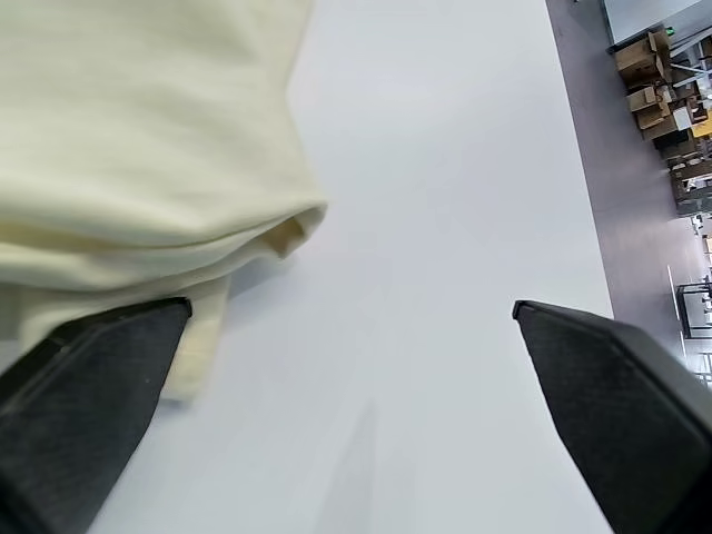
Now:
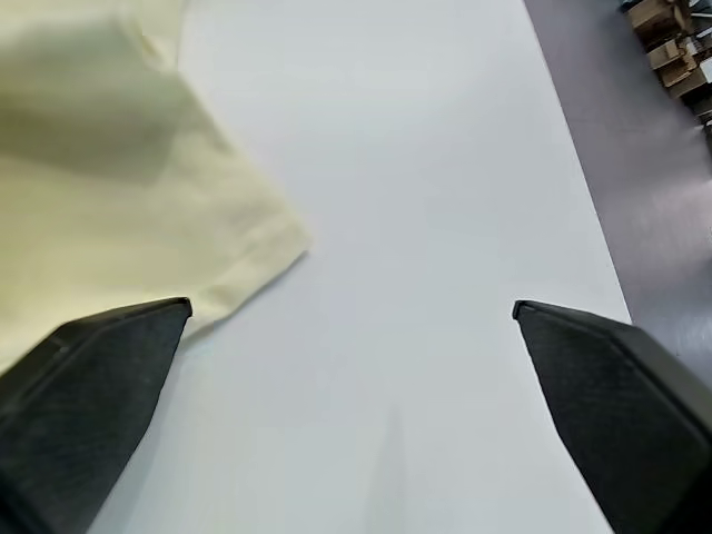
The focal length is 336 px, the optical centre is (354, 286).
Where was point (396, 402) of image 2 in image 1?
[472, 354]
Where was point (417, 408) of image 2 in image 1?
[484, 361]
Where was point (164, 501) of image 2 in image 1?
[361, 387]
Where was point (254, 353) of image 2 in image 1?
[398, 302]
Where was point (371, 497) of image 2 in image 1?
[459, 416]
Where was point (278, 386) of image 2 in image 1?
[411, 328]
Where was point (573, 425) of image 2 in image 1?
on the gripper
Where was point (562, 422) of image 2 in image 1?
on the gripper
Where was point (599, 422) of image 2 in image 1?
on the gripper
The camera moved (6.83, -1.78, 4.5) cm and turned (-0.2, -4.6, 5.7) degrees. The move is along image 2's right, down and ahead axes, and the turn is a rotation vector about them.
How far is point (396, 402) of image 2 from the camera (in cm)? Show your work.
Match in image 1: (472, 354)
Lens distortion: small
Without the rotation = (472, 354) rotated by (0.2, 4.6, -5.7) degrees = (510, 341)
Disparity in x = 510 - 396 = 114 px
Pixels from centre = 510 - 354 = 156 px
Depth = (focal length * move right - pixels from centre * move ahead) / disparity = (336 * 6.83 - 156 * 4.5) / 114 = (2294.88 - 702) / 114 = 1592.88 / 114 = 14.0 cm
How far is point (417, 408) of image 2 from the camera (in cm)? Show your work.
Match in image 1: (484, 361)
Lens distortion: small
Without the rotation = (484, 361) rotated by (0.2, 4.6, -5.7) degrees = (523, 347)
Disparity in x = 523 - 417 = 106 px
Pixels from centre = 523 - 354 = 169 px
Depth = (focal length * move right - pixels from centre * move ahead) / disparity = (336 * 6.83 - 169 * 4.5) / 106 = (2294.88 - 760.5) / 106 = 1534.38 / 106 = 14.5 cm
